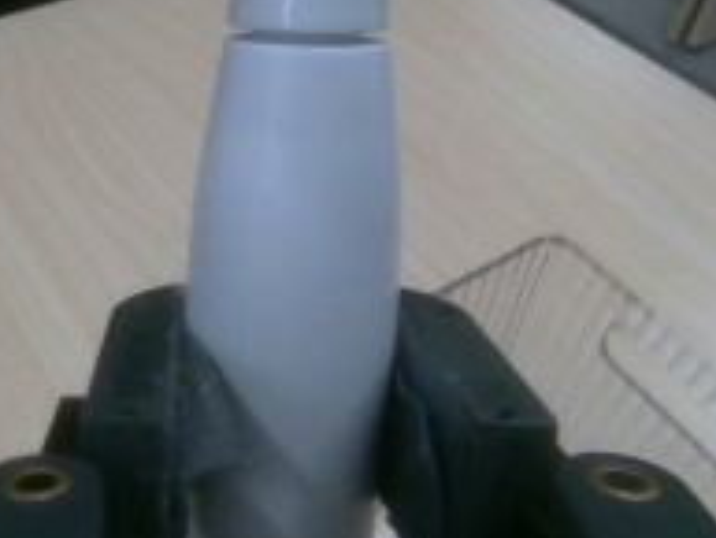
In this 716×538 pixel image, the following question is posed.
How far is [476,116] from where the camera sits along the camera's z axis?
48.4 centimetres

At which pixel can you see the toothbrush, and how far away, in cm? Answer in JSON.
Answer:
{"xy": [294, 280], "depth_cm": 8.5}

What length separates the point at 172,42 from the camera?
19.59 inches

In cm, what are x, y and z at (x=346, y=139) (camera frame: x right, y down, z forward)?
(-0.1, -1.3, 8.4)

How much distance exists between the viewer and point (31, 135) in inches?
16.57

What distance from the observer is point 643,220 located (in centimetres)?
44.1

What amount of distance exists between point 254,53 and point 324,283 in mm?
25

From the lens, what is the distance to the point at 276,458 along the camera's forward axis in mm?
90

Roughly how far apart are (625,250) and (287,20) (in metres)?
0.37

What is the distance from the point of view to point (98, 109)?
17.52 inches

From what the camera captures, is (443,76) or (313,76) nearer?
(313,76)

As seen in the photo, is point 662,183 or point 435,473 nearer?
point 435,473

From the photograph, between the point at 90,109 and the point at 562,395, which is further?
the point at 90,109

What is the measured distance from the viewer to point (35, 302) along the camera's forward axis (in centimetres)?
34.2

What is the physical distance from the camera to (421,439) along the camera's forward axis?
0.280 feet

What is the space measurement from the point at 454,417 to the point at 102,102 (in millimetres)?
415

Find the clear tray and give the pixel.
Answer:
(703, 447)

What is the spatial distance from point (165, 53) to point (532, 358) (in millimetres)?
332

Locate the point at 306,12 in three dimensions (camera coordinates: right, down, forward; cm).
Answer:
(-0.5, -2.6, 8.2)
